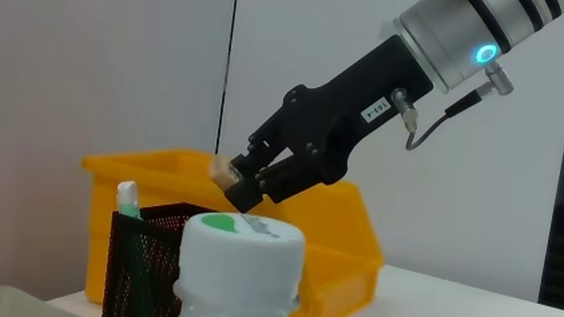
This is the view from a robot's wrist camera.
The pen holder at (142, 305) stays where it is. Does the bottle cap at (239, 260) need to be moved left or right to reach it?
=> left
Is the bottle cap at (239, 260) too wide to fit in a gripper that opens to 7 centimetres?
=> no
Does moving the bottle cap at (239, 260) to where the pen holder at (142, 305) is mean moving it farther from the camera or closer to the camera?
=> farther
